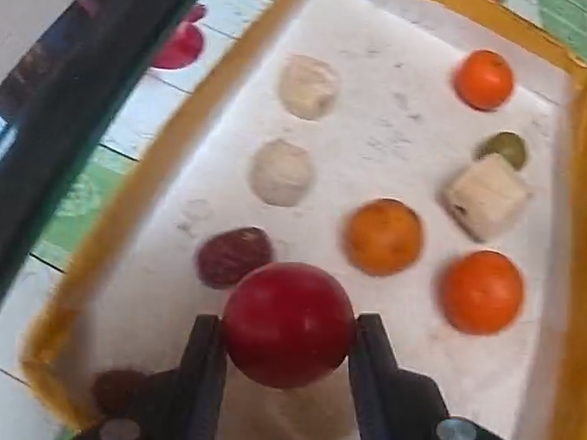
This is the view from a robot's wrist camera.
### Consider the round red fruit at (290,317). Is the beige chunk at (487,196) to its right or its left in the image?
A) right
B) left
A) right

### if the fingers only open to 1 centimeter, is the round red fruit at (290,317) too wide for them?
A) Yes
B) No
A) Yes

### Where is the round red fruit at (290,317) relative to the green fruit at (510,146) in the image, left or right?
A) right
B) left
B) left

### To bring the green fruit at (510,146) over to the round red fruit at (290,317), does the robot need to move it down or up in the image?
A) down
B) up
A) down

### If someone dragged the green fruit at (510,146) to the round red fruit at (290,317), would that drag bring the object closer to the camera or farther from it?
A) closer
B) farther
A) closer

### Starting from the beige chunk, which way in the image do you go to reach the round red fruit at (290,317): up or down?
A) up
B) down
B) down

